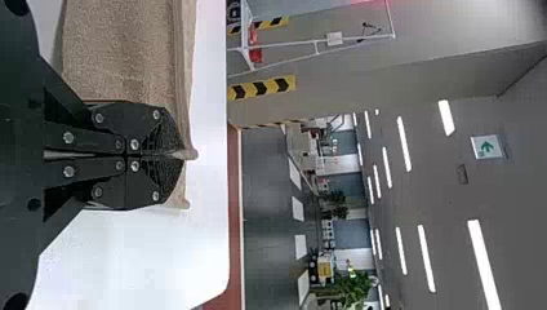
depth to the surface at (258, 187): 3.97 m
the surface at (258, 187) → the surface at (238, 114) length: 1.48 m
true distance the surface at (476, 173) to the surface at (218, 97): 3.67 m
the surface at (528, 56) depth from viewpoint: 2.10 m
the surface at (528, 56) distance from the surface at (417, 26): 0.84 m
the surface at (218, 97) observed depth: 0.61 m
